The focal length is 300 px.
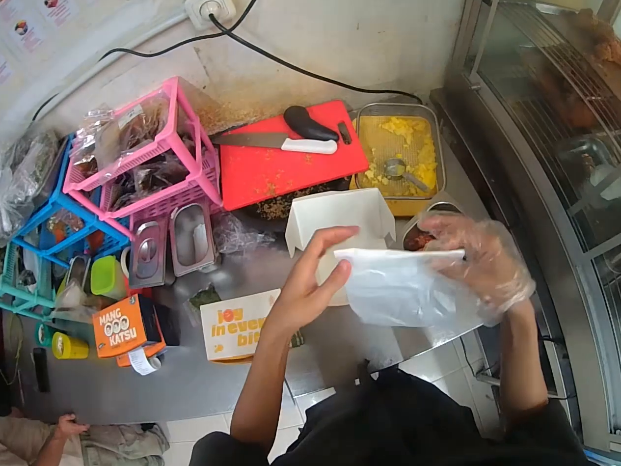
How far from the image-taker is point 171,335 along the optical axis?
0.668 metres

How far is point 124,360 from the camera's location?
0.601 m

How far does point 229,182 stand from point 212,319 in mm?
338

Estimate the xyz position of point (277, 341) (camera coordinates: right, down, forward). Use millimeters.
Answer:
(-39, 123, 328)

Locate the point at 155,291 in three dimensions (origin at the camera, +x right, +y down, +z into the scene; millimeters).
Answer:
(-437, 164, 758)

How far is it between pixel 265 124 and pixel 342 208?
42.3cm

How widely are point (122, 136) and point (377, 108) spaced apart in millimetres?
679

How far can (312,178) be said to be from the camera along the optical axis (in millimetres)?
675

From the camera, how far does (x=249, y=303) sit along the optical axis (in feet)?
1.776

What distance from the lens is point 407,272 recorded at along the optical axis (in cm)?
31.4

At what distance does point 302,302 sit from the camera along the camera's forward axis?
31.6 centimetres

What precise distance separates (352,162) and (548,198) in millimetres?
451

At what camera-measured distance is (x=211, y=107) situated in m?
0.691

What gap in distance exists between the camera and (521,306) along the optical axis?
247mm

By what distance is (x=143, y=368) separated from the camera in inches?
23.56

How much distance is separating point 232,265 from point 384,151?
19.08 inches

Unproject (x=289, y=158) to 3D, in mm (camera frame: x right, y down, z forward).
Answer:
(-52, -178, 707)

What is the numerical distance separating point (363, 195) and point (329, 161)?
151 mm
